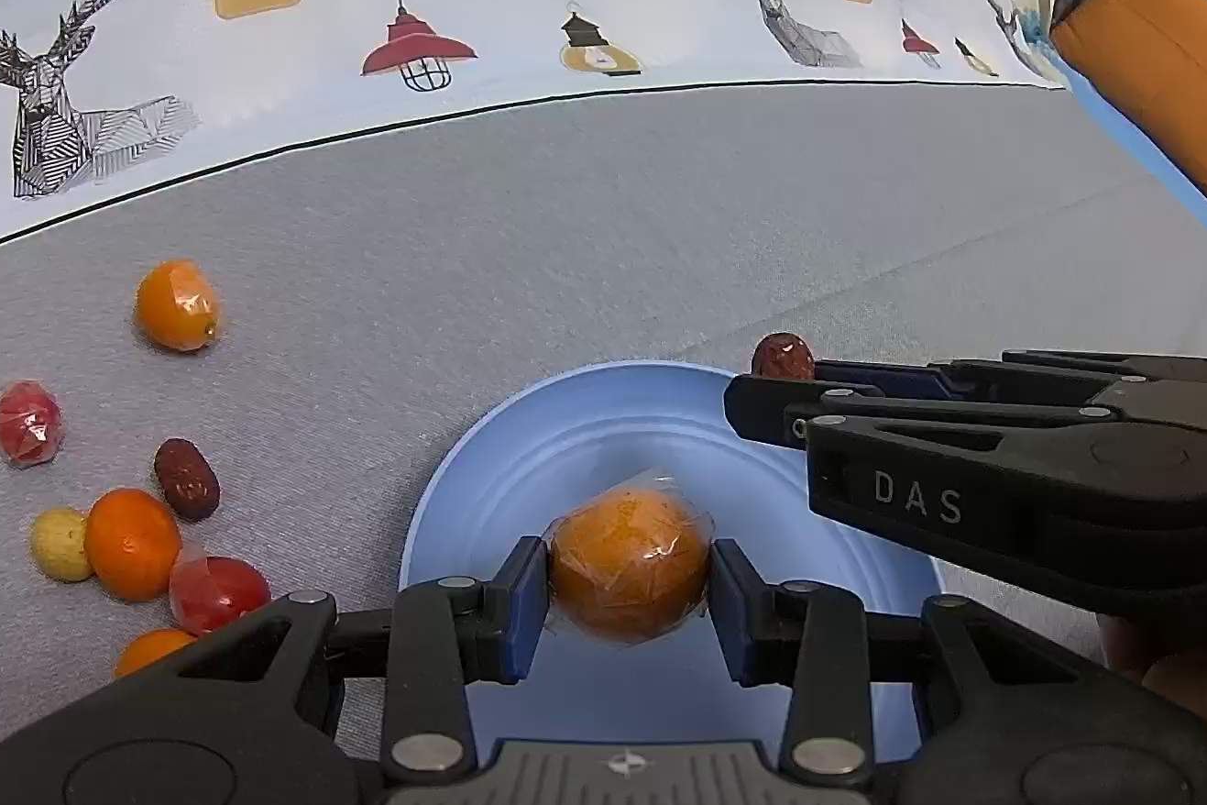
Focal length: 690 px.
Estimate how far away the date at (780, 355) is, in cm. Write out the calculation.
Actual size ≈ 1.9 cm
Edges: (753, 353), (813, 358)
Apparent size = sqrt((813 - 753)^2 + (358 - 353)^2) = 60 px
Distance = focal length * actual size / apparent size = 690 * 1.9 / 60 = 21.9 cm
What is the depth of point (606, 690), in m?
0.209
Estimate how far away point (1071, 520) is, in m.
0.085
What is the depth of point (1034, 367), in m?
0.165
